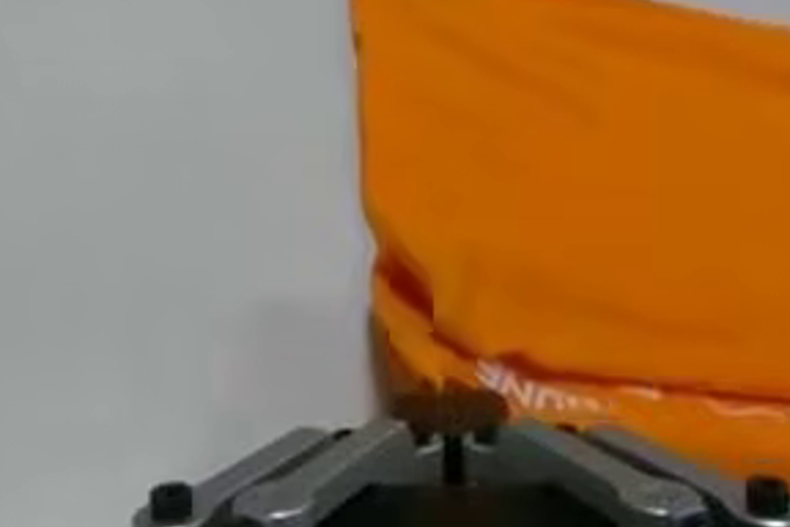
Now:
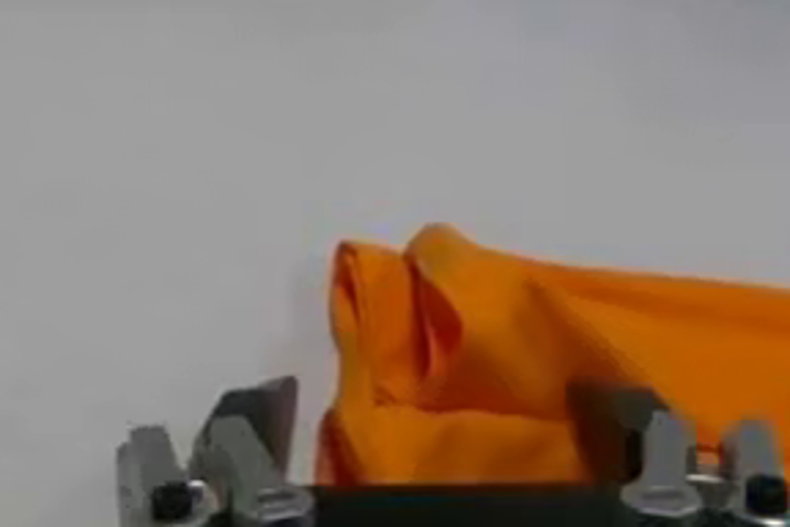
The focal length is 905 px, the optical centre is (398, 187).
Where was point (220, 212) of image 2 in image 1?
[260, 126]
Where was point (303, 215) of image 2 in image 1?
[330, 125]
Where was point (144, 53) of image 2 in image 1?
out of view
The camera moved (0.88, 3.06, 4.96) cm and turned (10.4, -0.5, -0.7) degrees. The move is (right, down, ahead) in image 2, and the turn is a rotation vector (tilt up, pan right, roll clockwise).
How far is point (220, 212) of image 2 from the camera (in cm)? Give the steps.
Same point in image 1: (260, 126)
Lens distortion: small
Corrected for the turn = (260, 126) rotated by (-10.4, 0.5, 0.7) degrees = (267, 289)
Shift in y = 289 - 212 = 77 px
Pixels from centre = 289 - 187 = 102 px
Depth = (focal length · move down - pixels from centre · move ahead) / shift = (905 · 3.06 - 102 · 4.96) / 77 = (2769.3 - 505.92) / 77 = 2263.38 / 77 = 29.4 cm
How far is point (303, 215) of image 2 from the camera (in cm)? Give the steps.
Same point in image 1: (330, 125)
Lens distortion: small
Corrected for the turn = (330, 125) rotated by (-10.4, 0.5, 0.7) degrees = (337, 289)
Shift in y = 289 - 215 = 74 px
Pixels from centre = 289 - 187 = 102 px
Depth = (focal length · move down - pixels from centre · move ahead) / shift = (905 · 3.06 - 102 · 4.96) / 74 = (2769.3 - 505.92) / 74 = 2263.38 / 74 = 30.6 cm
